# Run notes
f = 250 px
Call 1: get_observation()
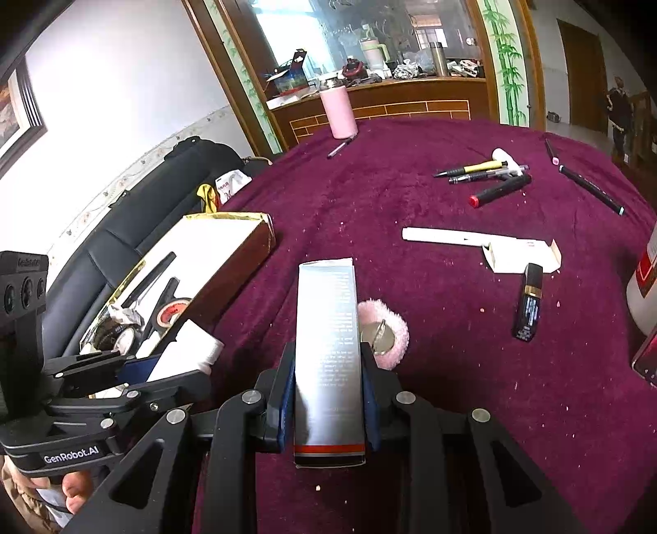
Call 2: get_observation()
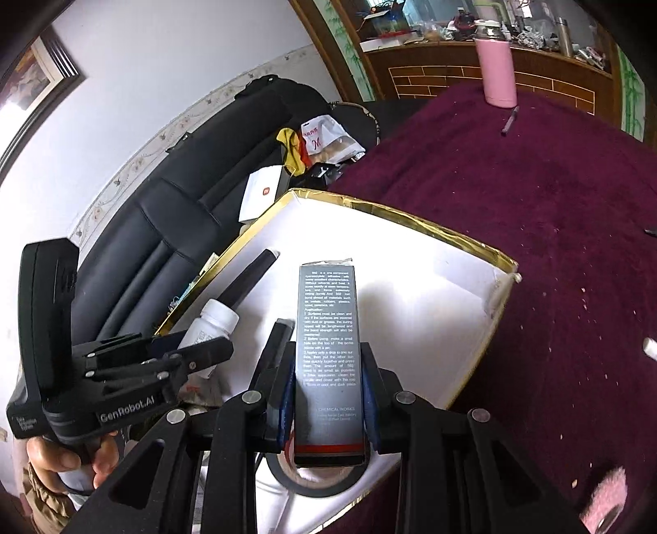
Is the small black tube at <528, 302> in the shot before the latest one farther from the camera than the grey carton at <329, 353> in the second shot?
Yes.
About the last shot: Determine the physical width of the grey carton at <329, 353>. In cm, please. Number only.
2.7
